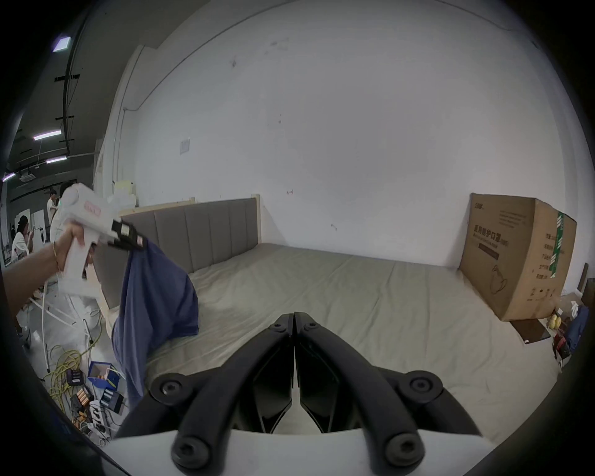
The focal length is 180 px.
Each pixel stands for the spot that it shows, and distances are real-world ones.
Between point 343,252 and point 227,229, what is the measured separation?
769 mm

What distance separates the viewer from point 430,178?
0.82 meters

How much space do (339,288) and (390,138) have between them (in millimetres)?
915

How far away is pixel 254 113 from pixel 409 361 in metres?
1.72

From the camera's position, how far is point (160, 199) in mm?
2082

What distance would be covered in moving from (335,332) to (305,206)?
0.89 m

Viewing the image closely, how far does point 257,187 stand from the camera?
1323mm

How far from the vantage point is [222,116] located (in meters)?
1.31

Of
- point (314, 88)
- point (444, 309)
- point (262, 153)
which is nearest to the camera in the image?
point (444, 309)

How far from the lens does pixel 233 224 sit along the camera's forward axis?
1082 millimetres

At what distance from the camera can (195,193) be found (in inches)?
65.55

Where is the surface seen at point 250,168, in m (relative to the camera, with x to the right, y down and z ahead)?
(-0.381, -0.566, 1.313)

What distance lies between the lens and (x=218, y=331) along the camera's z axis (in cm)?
44.8

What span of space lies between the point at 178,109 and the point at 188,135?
60.6 centimetres

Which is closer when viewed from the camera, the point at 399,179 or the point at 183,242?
the point at 183,242

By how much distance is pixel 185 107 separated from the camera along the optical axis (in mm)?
1505

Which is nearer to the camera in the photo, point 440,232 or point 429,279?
point 429,279

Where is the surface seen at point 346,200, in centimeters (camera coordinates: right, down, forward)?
(31.1, -24.5, 107.6)

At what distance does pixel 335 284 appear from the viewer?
2.446ft

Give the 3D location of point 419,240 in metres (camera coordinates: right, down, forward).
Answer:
(0.754, 0.008, 0.931)

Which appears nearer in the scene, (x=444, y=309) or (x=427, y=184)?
(x=444, y=309)

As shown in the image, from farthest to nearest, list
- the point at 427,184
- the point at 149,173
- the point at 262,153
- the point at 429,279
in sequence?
the point at 149,173
the point at 262,153
the point at 427,184
the point at 429,279

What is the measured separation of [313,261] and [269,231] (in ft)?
1.68
